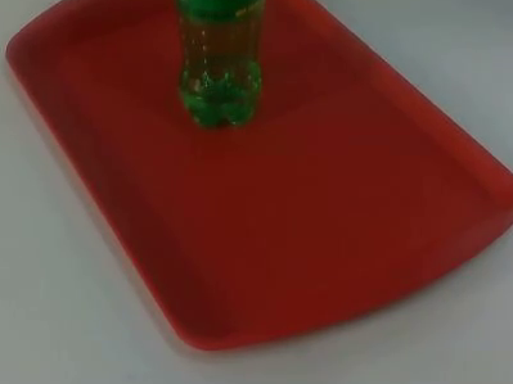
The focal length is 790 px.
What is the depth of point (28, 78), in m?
0.614
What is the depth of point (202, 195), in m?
0.540
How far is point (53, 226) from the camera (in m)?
0.528
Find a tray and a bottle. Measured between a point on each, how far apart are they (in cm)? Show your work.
Tray: at (377, 239), depth: about 51.1 cm
Bottle: at (219, 34), depth: about 52.2 cm
Gap across the image: about 17.0 cm
Depth gap = 52.2 - 51.1 = 1.1 cm
Straight-line distance = sqrt(gap across the image^2 + depth gap^2) = sqrt(17.0^2 + 1.1^2) = 17.0 cm
